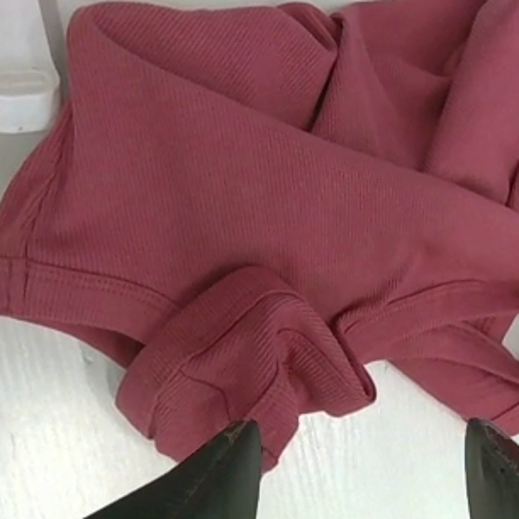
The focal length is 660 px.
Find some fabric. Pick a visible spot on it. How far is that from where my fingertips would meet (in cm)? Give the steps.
Where the fingertips would meet: at (360, 434), depth ≈ 14.9 cm
Fabric: at (270, 199), depth ≈ 25.2 cm
Ahead = object depth - fingertip depth = 25.2 - 14.9 = 10.3 cm
Right of the fingertips ≈ -3.4 cm
Down from the fingertips ≈ -7.6 cm
Straight-line distance = √(ahead² + right² + down²) = √(10.3² + (-3.4)² + (-7.6)²) = 13.2 cm
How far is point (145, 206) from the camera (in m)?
0.242
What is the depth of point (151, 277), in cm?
25.0
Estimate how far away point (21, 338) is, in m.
0.256
